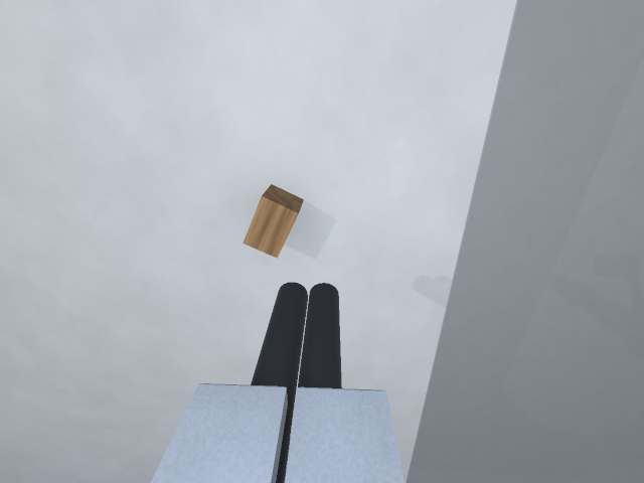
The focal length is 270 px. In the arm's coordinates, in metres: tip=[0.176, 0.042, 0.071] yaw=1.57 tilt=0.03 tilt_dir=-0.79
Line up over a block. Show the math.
Block: pixel (273, 220)
Where the gripper would land: (321, 217)
Error right in the picture ≈ -0.030 m
Error up in the picture ≈ 0.008 m
Picture right, in the arm's axes = (cos(yaw), sin(yaw)) = (cos(1.57), sin(1.57)) = (0.001, 1.000)
Picture up, in the arm's axes = (-sin(yaw), cos(yaw)) = (-1.000, 0.001)
Move = error right × picture right + error up × picture up = -0.030 × (0.001, 1.000) + 0.008 × (-1.000, 0.001) = (-0.008, -0.030) m
Goal = tip + move = (0.176, 0.042) + (-0.008, -0.030) = (0.168, 0.012) m
Length of the move = √((-0.008)² + (-0.030)²) = 0.031 m
Lined up to begin with (within 0.02 m)? 0.031 ≥ 0.02, so no
